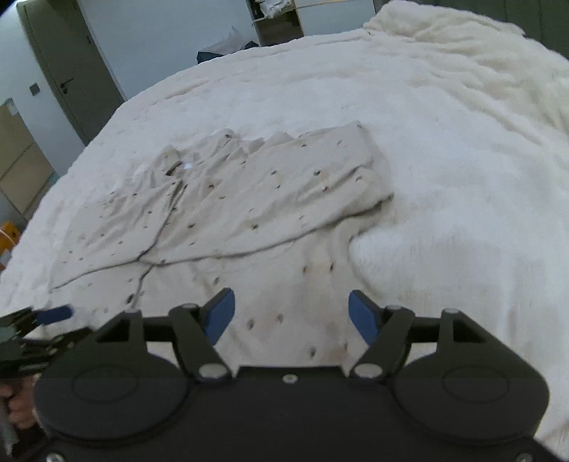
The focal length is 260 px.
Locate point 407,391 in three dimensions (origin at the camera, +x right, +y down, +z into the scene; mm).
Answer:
(26, 32, 48)

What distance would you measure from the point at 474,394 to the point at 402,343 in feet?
0.098

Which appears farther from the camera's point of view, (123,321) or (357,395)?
(123,321)

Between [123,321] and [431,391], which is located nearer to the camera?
[431,391]

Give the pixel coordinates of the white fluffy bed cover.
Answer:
(444, 141)

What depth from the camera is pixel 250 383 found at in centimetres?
5.4

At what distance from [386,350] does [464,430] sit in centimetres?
3.5

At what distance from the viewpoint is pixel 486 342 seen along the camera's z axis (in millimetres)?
63

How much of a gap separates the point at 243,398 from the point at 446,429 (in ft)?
0.141

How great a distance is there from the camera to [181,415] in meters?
0.042

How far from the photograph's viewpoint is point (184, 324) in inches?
3.21

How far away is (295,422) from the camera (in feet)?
0.141

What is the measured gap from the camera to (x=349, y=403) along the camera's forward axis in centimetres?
4.8

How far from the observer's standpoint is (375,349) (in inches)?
2.69

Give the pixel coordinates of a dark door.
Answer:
(75, 64)

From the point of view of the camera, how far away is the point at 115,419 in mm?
36

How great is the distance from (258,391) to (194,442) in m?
0.019

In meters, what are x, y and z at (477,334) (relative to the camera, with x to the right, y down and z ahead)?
(0.063, 0.030, 0.070)
